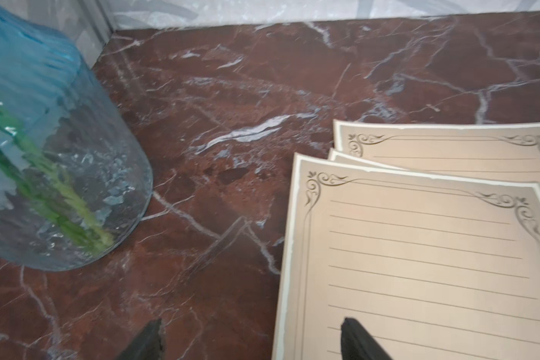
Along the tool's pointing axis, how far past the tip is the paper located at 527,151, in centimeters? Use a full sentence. The approach-axis offset between the TCP and the paper located at 527,151 is 13.7 centimeters.
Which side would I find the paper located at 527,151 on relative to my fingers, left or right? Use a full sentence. From the hand's current position, the paper located at 527,151 is to the right.
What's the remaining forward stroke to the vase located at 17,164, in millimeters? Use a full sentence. The along-axis distance from the fingertips to the vase located at 17,164 works out to 54 millimeters.
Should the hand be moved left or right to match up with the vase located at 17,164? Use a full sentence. Relative to my fingers, the vase located at 17,164 is on my left.
